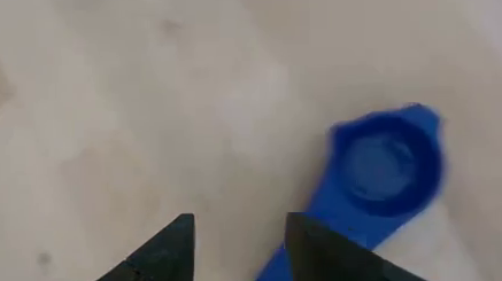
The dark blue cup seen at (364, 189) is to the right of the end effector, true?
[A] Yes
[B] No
A
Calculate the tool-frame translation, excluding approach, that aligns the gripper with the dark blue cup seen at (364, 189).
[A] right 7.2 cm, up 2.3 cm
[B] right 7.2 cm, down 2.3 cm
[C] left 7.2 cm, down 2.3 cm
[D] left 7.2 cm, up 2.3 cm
B
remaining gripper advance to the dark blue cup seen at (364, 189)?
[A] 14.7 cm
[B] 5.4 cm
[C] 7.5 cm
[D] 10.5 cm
C
